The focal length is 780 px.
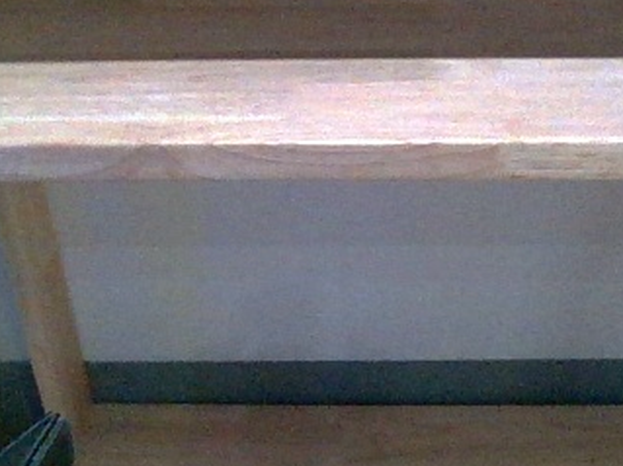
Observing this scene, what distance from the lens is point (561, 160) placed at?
1.002 ft

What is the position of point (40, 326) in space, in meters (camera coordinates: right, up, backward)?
(-0.234, -0.082, -0.671)

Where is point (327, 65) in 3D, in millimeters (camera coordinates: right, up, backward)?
(8, 83, -392)

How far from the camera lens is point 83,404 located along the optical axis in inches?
29.59

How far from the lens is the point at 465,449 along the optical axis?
0.707 meters

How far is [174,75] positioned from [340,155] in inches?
4.70

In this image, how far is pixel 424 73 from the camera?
379 mm

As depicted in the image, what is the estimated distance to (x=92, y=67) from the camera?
15.74 inches

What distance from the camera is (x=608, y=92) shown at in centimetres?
35.2

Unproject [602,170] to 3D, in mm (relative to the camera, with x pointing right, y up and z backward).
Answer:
(115, 25, -307)

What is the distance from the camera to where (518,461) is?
69.0 cm

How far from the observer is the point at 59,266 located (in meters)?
0.697

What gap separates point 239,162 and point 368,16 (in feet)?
0.667

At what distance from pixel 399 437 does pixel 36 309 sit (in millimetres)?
347

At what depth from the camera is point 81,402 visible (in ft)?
2.452
